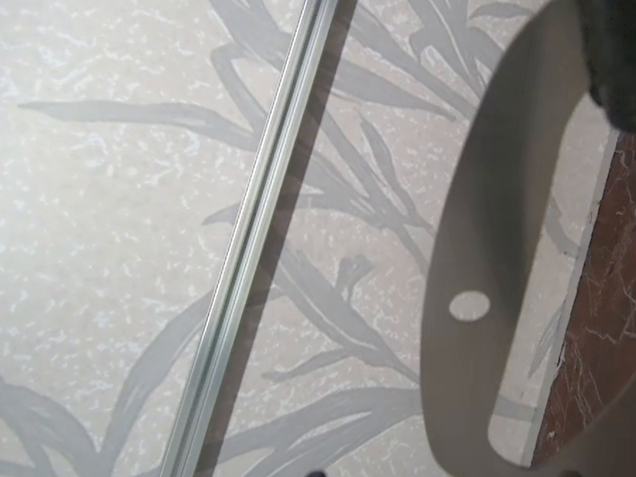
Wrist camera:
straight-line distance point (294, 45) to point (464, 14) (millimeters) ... 212
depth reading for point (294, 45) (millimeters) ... 502
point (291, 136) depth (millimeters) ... 510
